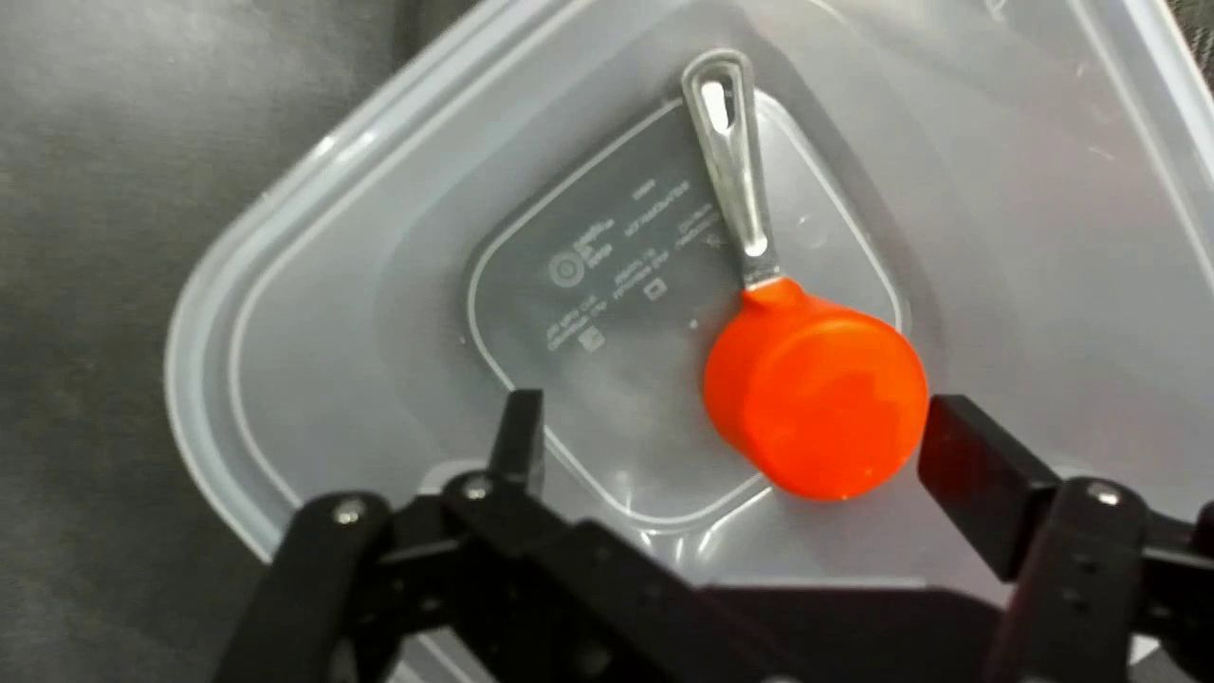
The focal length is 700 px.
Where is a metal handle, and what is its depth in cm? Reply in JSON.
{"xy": [735, 171], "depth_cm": 19.8}
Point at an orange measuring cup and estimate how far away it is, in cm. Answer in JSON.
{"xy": [826, 407], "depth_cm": 18.0}
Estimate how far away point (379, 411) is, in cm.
20.7
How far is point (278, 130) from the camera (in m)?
0.187
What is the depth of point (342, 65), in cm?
18.5
